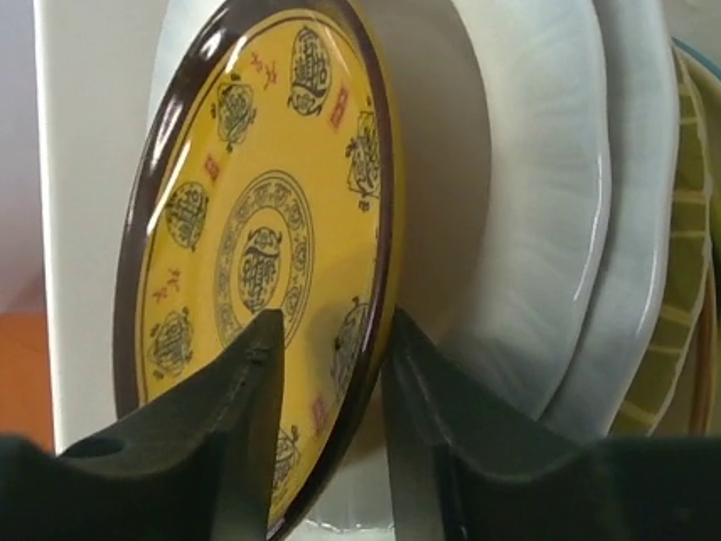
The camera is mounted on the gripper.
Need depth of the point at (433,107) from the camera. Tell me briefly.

Roughly 139 mm from the viewpoint.

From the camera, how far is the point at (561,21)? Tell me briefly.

The depth is 108 mm.

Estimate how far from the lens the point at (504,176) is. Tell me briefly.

Around 119 mm.

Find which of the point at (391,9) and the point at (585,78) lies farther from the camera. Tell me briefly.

It would be the point at (391,9).

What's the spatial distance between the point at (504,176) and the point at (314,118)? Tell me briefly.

Somewhere around 59 mm.

